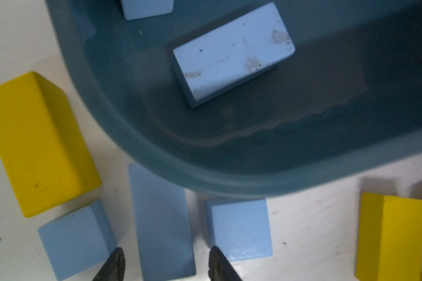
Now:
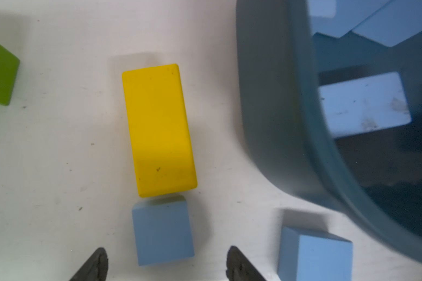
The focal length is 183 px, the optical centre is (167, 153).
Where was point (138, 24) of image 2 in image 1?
[13, 35]
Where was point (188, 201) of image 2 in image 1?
[104, 202]
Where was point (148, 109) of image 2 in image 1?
[13, 126]
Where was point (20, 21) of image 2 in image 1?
out of view
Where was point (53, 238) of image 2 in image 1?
out of view
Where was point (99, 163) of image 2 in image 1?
[7, 189]
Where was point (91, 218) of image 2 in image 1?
[13, 246]
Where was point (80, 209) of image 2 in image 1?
[0, 240]
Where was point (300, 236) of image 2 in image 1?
[212, 207]
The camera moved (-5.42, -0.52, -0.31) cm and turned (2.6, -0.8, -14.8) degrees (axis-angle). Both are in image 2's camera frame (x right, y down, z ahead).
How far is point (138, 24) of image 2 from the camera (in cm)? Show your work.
In image 1: (13, 35)
Lens distortion: small, but non-square pixels can throw off triangulation
Estimated depth: about 11.9 cm
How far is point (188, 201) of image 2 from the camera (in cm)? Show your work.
In image 1: (104, 202)
Lens distortion: small
With the camera's turn undone = (104, 202) rotated by (-2.6, 0.8, 14.8) degrees = (95, 193)
Shift in x = 95 - 188 = -93 px
Pixels from centre = 95 - 167 = -72 px
Depth = (focal length * move right - pixels from centre * move ahead) / shift = (183 * (-5.42) - (-72) * (-0.31)) / (-93) = (-991.86 - 22.32) / (-93) = -1014.18 / (-93) = 10.9 cm
